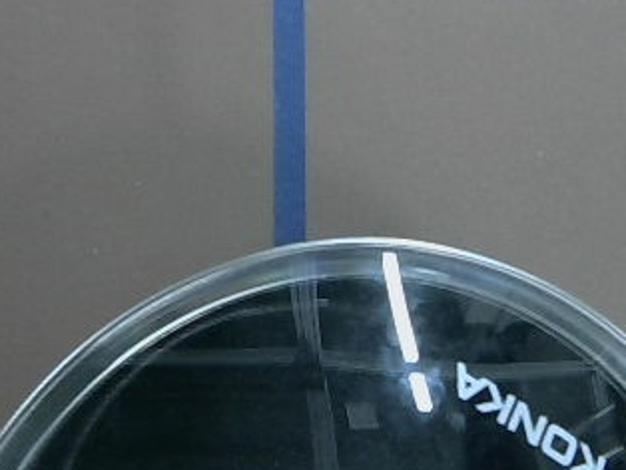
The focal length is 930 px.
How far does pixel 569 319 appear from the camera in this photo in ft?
0.720

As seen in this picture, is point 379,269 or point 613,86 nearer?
point 379,269

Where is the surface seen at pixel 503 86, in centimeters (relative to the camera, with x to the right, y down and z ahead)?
(6.2, -4.8, 29.6)

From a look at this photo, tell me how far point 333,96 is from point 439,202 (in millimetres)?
47

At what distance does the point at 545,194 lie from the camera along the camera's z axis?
29.6 cm

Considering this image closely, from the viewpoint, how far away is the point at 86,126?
0.277 meters

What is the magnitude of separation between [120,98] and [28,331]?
0.073m

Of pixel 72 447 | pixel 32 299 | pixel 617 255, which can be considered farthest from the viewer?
pixel 617 255

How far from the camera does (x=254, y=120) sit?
284 mm

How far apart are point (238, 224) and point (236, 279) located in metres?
0.066

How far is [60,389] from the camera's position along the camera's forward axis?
0.695ft

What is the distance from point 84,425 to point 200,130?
101 mm

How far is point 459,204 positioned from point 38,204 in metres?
0.128

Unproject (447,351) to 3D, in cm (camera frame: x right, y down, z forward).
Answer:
(3.2, 2.8, 22.2)

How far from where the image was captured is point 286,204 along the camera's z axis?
28.4 cm

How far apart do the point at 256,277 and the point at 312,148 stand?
7.9 centimetres

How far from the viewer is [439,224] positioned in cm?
29.0

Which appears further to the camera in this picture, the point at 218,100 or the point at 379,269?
the point at 218,100

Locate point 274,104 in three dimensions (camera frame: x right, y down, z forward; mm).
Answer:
(-12, -41, 285)

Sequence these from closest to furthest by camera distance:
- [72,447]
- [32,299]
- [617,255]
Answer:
[72,447]
[32,299]
[617,255]

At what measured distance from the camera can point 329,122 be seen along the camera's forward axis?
28.7 centimetres

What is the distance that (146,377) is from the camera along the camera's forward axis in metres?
0.219

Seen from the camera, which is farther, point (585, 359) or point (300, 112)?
point (300, 112)
